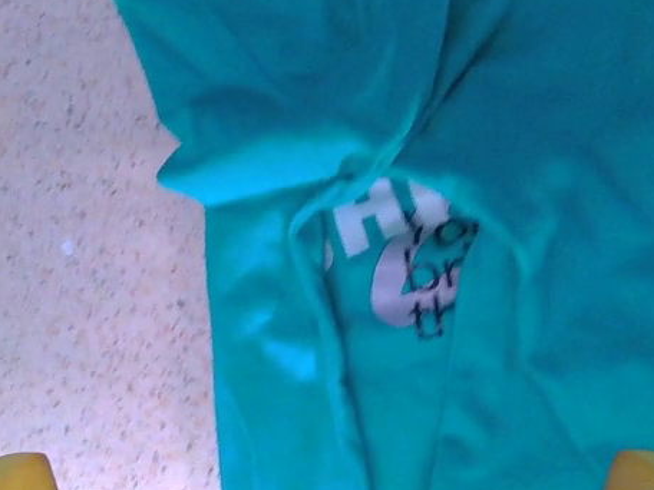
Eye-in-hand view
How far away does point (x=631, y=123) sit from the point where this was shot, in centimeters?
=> 20.4
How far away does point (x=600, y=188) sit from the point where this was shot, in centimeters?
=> 20.6
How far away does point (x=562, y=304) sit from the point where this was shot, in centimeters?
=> 21.0
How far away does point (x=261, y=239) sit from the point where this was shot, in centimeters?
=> 24.5
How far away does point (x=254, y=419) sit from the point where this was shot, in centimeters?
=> 24.7
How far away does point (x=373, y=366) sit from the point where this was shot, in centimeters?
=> 23.3
